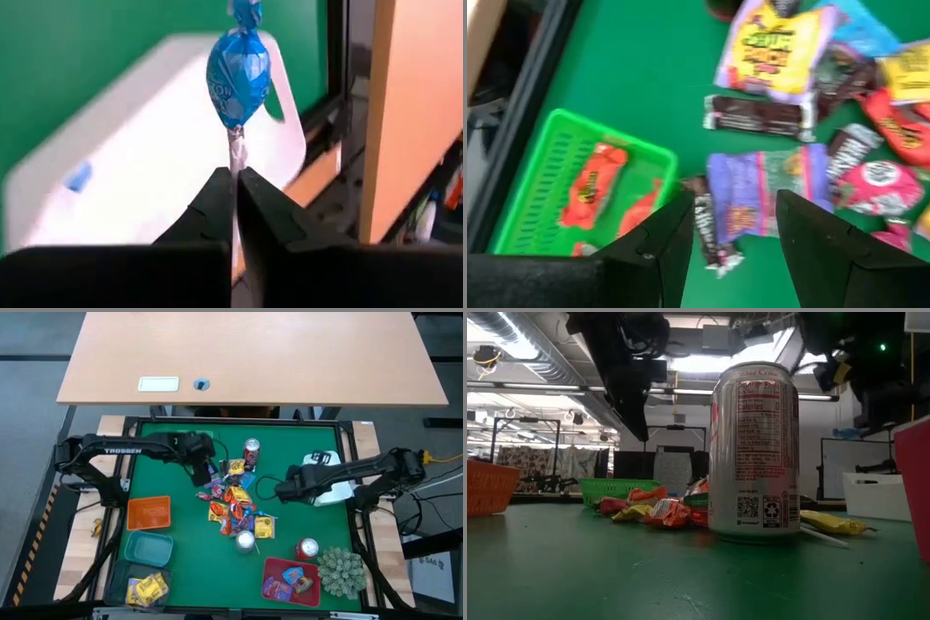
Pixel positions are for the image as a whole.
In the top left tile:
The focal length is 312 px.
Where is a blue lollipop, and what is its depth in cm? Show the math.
Position in the image: (238, 77)
Opposite edges: (209, 90), (267, 90)
Size in pixels = 267 − 209 = 58 px
Actual size ≈ 1.7 cm
Distance from the camera = focal length × actual size ÷ size in pixels = 312 × 1.7 ÷ 58 = 9.1 cm
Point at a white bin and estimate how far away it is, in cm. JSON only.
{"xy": [145, 170], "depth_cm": 26.1}
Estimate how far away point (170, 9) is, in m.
0.228
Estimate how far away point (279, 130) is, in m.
0.259
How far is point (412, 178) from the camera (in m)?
0.744
